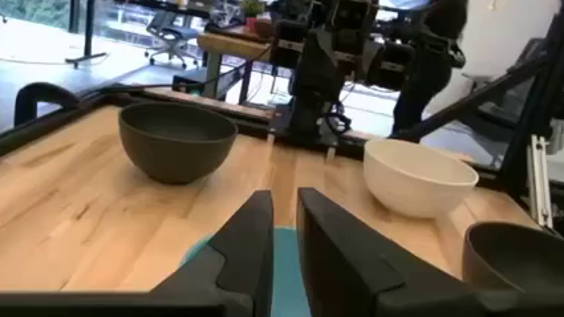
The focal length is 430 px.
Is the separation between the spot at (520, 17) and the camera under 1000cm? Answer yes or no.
yes

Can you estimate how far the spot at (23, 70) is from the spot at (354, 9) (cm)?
421.9cm

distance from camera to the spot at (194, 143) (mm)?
482mm

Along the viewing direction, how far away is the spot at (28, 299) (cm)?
3.4cm

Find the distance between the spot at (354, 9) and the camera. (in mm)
559mm

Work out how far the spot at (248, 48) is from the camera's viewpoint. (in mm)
2049mm

